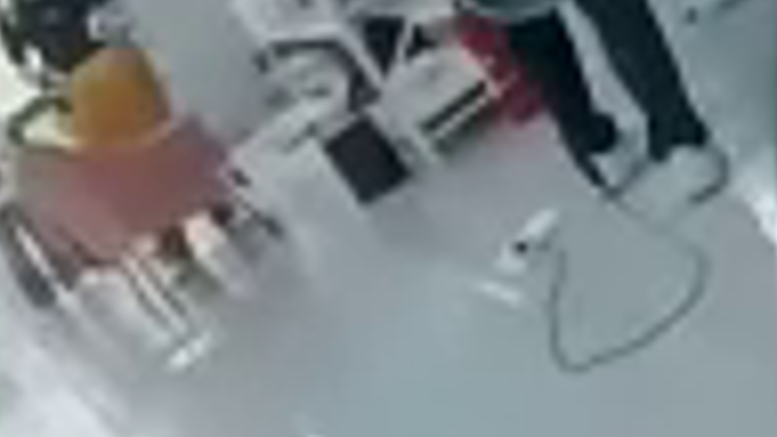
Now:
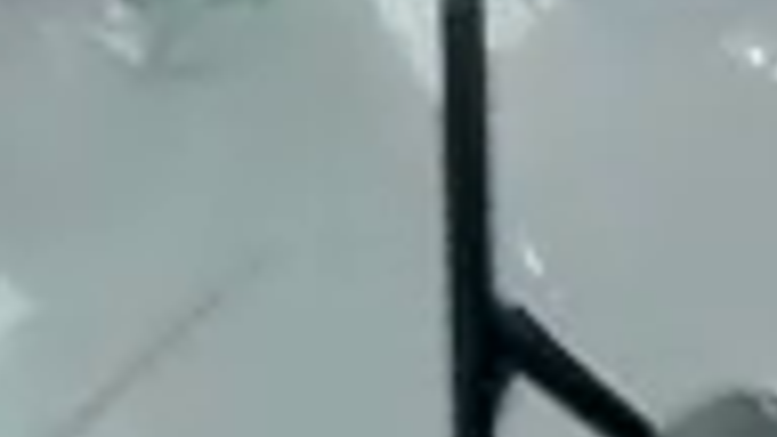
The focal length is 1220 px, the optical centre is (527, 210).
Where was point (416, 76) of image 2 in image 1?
out of view
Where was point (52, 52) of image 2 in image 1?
[443, 302]
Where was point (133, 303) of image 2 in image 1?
out of view
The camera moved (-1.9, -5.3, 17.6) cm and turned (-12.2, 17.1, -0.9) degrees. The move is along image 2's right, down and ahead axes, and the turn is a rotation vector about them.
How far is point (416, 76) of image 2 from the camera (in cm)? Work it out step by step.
Match in image 1: out of view, so can't triangulate
Estimated depth ≈ 171.8 cm
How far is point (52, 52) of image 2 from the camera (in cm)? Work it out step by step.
Match in image 1: (443, 302)
Lens distortion: too large to triangulate
Estimated depth ≈ 238.6 cm
